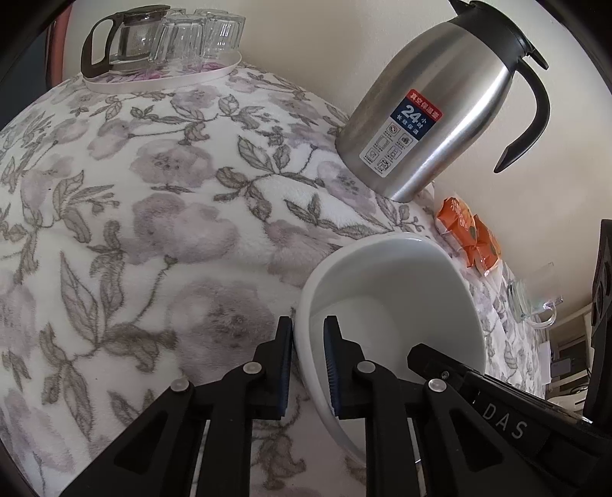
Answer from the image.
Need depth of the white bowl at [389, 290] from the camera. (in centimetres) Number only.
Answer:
14.9
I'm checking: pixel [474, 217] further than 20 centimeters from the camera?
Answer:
yep
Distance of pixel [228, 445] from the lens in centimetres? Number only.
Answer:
4.3
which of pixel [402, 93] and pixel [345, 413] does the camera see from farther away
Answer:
pixel [402, 93]
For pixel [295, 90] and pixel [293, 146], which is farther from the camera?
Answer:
pixel [295, 90]
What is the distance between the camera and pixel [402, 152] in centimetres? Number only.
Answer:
20.0
